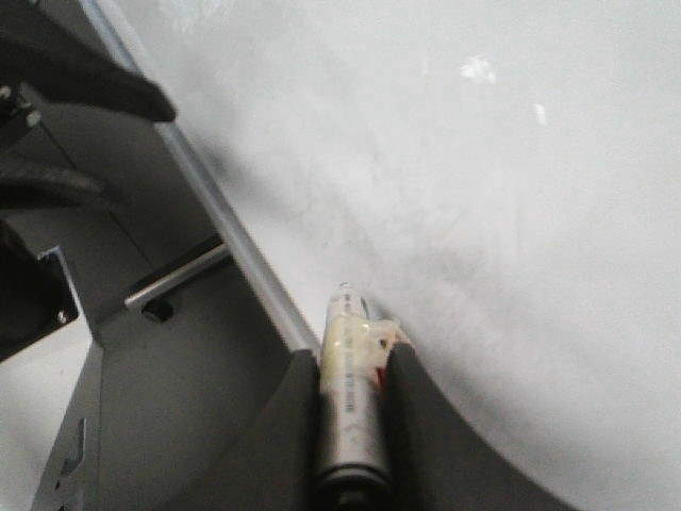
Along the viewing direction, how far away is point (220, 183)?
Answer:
36.2 centimeters.
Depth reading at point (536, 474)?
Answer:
20.4 centimeters.
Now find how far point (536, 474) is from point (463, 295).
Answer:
7.4 centimeters.
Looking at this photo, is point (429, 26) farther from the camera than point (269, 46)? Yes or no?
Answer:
No.
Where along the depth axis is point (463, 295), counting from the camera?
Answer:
22.4 centimeters.
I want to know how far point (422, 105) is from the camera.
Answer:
23.6 centimeters.
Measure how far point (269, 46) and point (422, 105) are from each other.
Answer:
12.8 centimeters.
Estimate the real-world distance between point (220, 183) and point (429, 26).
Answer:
18.7 centimeters.
